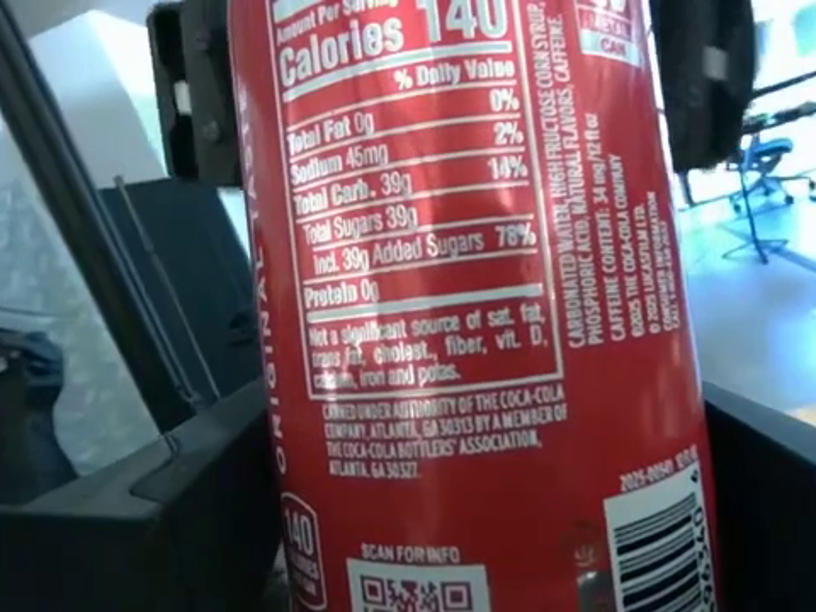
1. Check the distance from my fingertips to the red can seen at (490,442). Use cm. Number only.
4.6
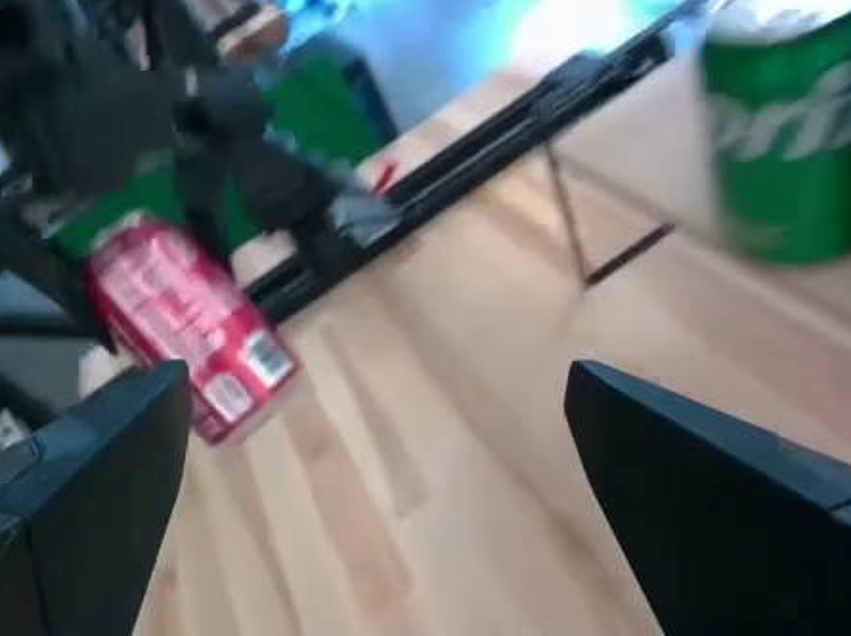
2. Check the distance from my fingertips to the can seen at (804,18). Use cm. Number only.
21.8
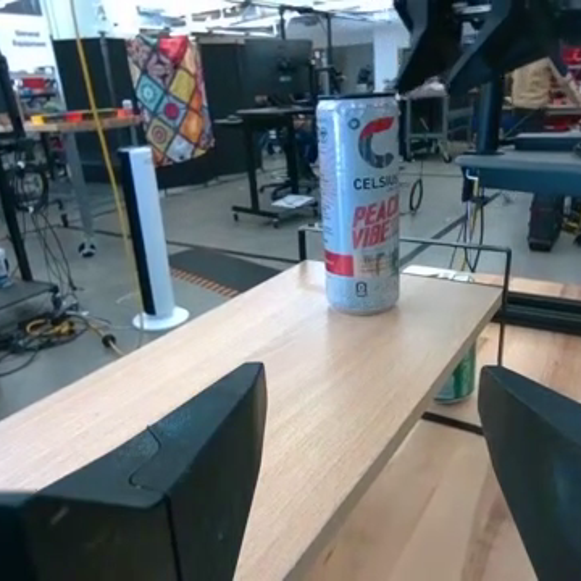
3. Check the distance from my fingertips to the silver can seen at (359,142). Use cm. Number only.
26.6
